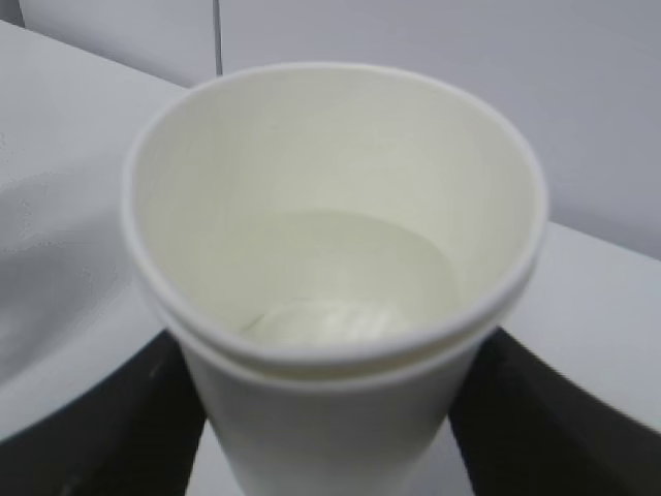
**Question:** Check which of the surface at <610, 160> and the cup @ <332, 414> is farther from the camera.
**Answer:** the surface at <610, 160>

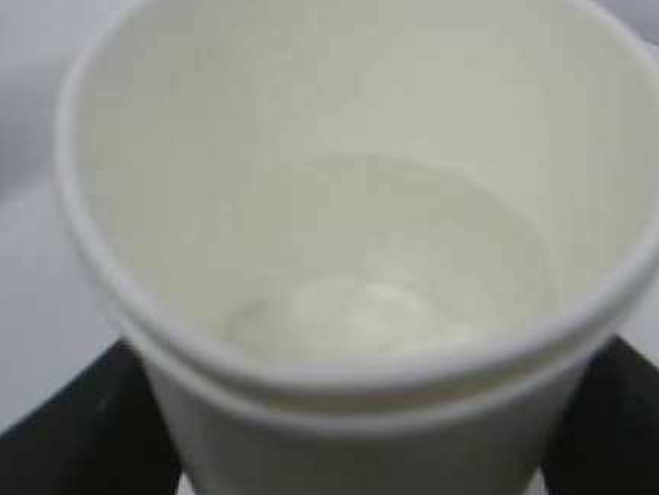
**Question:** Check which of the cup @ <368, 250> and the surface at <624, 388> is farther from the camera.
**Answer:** the cup @ <368, 250>

